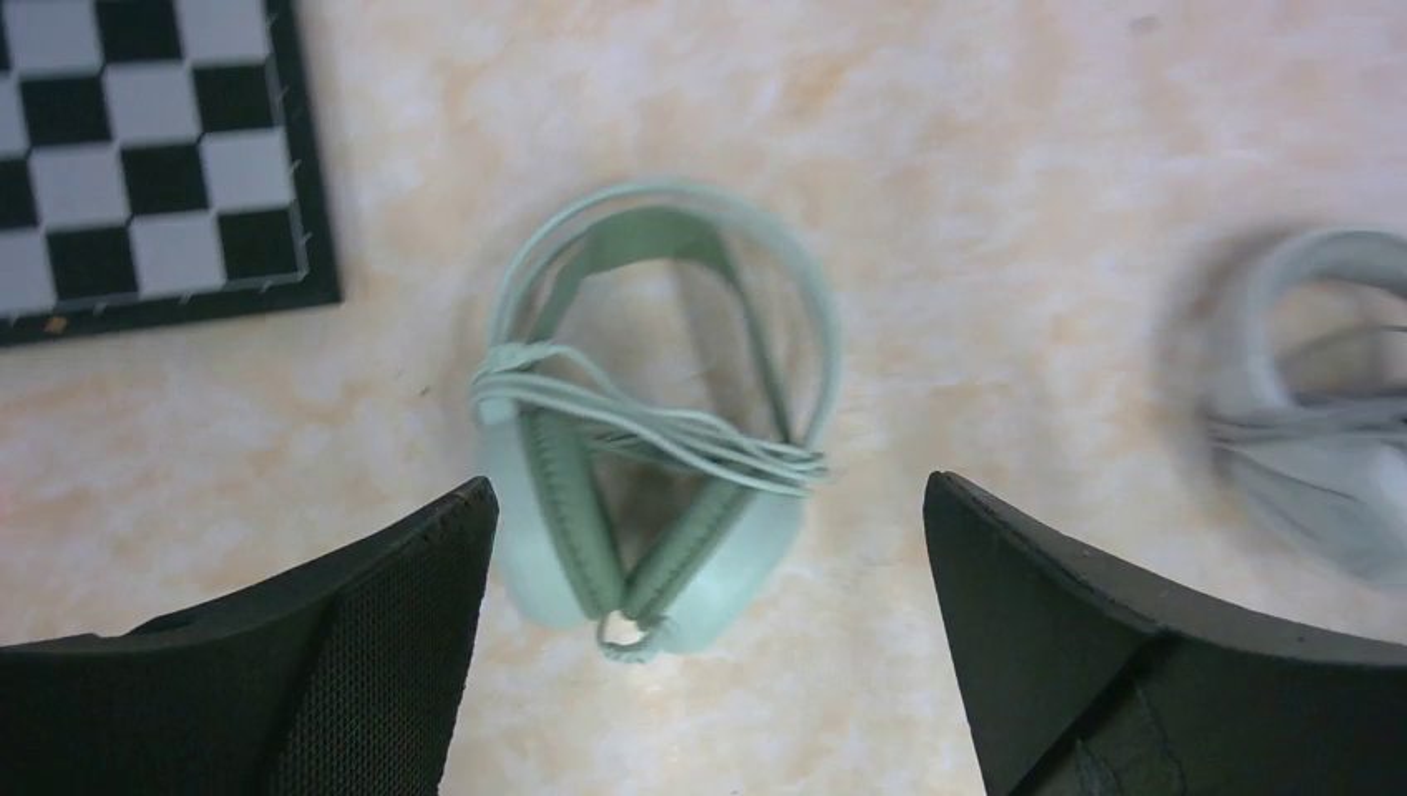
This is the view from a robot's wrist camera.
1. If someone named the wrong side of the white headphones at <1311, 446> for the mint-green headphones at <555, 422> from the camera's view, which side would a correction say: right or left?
Left
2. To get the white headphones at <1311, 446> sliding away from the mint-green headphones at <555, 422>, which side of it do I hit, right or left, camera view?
Left
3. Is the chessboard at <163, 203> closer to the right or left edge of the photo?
Left
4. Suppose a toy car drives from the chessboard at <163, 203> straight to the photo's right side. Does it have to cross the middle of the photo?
Yes
